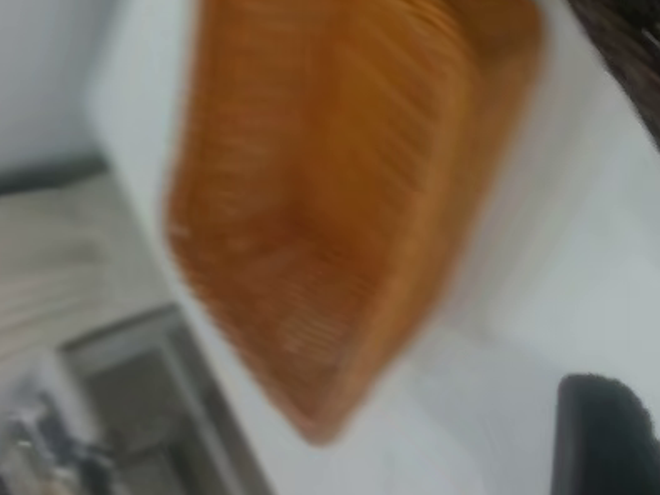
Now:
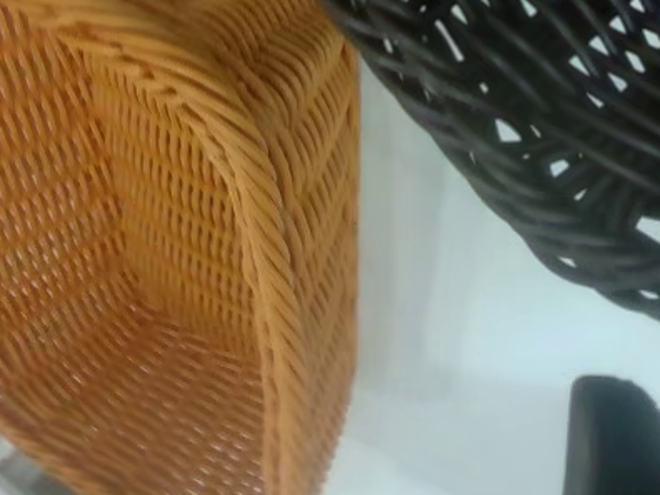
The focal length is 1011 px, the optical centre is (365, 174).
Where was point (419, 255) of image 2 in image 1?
[520, 234]
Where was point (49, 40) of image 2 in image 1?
[329, 2]
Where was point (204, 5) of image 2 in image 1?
[470, 9]
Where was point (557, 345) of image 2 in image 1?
[592, 327]
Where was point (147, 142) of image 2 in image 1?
[363, 94]
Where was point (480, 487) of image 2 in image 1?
[493, 429]
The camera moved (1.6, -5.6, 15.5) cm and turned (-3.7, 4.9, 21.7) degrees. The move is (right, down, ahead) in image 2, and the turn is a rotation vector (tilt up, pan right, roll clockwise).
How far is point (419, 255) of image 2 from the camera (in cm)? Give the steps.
In image 1: (520, 234)
Lens distortion: small
Corrected for the turn = (520, 234) rotated by (3.7, -4.9, -21.7) degrees = (433, 125)
Disparity in y = 125 - 255 = -130 px
Pixels from centre = 125 - 174 = -49 px
Depth = (focal length * move down - pixels from centre * move ahead) / disparity = (1011 * (-5.6) - (-49) * 15.5) / (-130) = (-5661.6 - (-759.5)) / (-130) = -4902.1 / (-130) = 37.7 cm
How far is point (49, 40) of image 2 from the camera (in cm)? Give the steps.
In image 1: (329, 2)
Lens distortion: small
Corrected for the turn = (329, 2) rotated by (3.7, -4.9, -21.7) degrees = (168, -24)
Disparity in x = 168 - 49 = 119 px
Pixels from centre = 168 - 365 = -197 px
Depth = (focal length * move right - pixels from centre * move ahead) / disparity = (1011 * 1.6 - (-197) * 15.5) / 119 = (1617.6 - (-3053.5)) / 119 = 4671.1 / 119 = 39.3 cm
